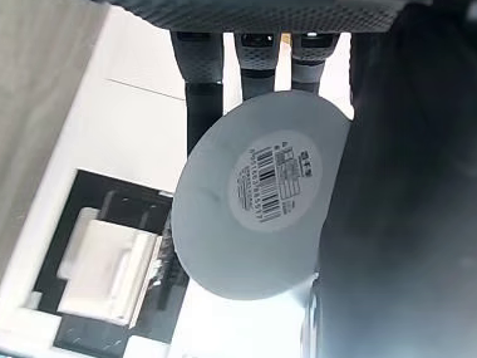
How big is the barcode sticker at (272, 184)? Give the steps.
Real span ≈ 3.2 cm
Opposite edges: (251, 228), (298, 133)
Apparent span = √((298 − 251)² + (228 − 133)²) = 106 px
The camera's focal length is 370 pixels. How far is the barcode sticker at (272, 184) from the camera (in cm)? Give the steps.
Depth = focal length × real span / apparent span = 370 × 3.2 / 106 = 11.2 cm
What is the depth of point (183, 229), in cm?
12.3
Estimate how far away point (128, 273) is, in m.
1.32
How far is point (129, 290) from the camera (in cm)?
132.2
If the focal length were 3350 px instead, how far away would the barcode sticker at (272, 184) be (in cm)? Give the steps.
Depth = focal length × real span / apparent span = 3350 × 3.2 / 106 = 101.1 cm
